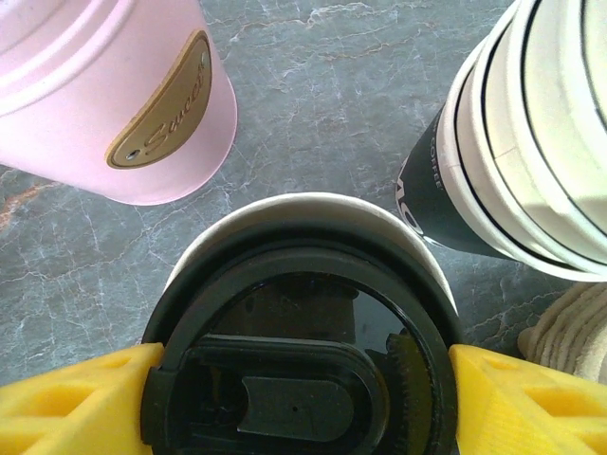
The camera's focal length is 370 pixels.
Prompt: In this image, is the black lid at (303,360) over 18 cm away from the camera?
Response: no

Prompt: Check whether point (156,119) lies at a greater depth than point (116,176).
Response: no

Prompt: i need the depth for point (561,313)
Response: 16.7 cm

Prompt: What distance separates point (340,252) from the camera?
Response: 9.0 cm

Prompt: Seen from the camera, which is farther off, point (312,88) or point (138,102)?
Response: point (312,88)

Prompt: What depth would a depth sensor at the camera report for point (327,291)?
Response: 8.9 cm

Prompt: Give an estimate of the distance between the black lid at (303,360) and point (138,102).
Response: 8.9 cm

